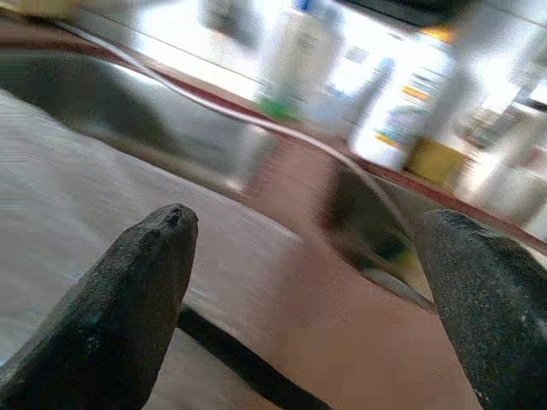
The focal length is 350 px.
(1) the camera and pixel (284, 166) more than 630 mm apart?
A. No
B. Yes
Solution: A
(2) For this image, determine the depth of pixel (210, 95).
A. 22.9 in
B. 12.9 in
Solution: A
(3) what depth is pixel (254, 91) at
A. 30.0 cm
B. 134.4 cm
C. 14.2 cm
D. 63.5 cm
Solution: D
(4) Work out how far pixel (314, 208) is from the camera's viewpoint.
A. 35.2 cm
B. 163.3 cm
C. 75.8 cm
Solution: A
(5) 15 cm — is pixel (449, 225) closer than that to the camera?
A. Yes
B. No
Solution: A
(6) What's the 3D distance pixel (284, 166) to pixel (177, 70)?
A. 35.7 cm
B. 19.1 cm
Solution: A
